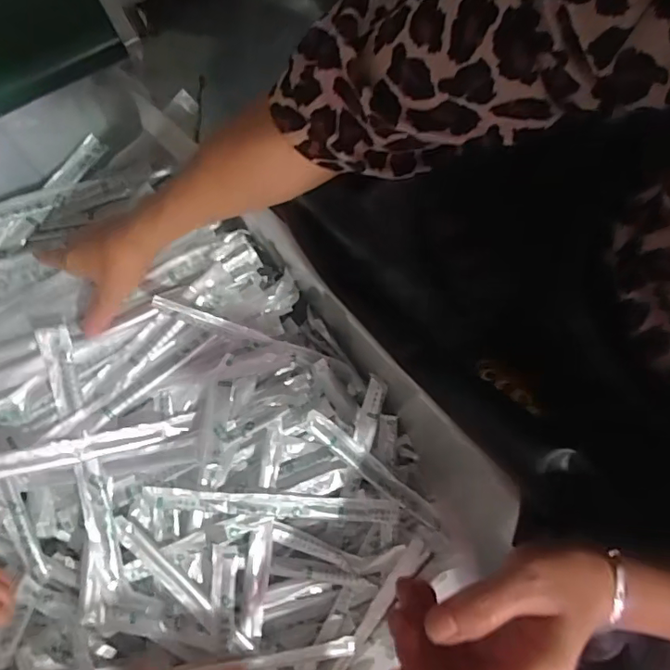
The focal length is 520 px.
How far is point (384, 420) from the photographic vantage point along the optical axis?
2.091 ft

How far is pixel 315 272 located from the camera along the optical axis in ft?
1.507

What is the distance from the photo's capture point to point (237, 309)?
1.884 ft

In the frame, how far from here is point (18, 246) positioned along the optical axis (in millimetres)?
587

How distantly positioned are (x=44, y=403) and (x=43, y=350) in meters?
0.058

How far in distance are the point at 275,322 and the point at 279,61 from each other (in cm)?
70.1

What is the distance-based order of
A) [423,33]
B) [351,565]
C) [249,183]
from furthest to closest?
[351,565] → [249,183] → [423,33]

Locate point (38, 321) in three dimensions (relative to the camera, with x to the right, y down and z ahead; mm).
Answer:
(-305, -14, 533)

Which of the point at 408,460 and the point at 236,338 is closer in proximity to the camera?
the point at 236,338

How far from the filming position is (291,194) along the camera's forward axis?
0.432 m

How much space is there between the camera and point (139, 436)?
54.7 cm

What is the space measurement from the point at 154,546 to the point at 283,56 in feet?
3.070

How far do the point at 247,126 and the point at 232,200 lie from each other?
26.99 inches

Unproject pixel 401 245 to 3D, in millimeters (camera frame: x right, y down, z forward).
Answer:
(59, -80, 462)

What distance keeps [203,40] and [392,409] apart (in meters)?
0.824

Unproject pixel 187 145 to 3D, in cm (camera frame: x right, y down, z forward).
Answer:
(-14.2, -18.2, 49.8)

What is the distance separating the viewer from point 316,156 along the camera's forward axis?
380 millimetres

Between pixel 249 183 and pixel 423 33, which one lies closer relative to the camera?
pixel 423 33

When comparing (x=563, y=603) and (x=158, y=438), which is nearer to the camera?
(x=563, y=603)

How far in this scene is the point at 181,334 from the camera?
1.806 ft

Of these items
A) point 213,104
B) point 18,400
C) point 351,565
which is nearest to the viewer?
point 18,400

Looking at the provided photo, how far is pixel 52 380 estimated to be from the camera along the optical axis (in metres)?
0.522

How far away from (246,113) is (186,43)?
0.163 meters
